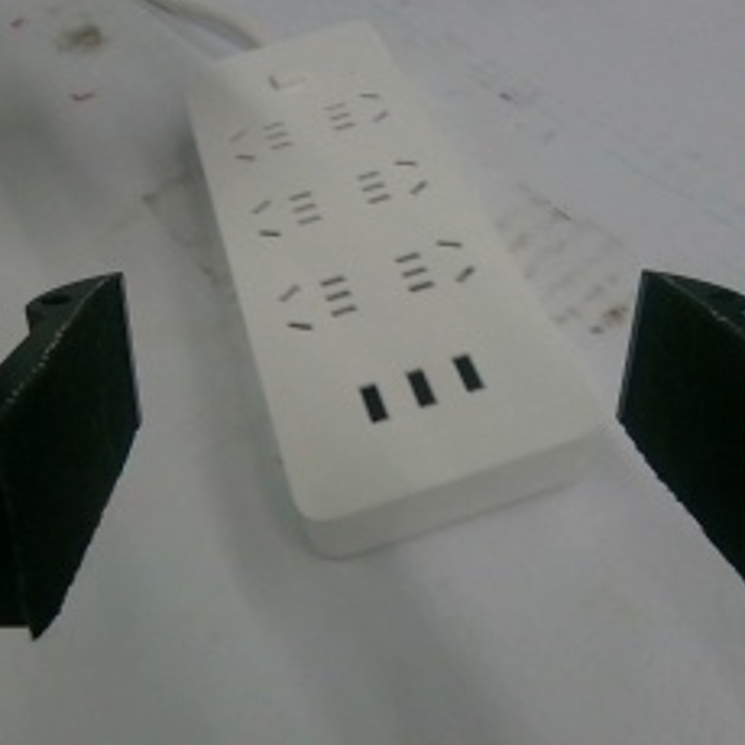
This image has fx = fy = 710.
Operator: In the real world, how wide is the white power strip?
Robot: 0.083 m
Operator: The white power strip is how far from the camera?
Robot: 0.193 m
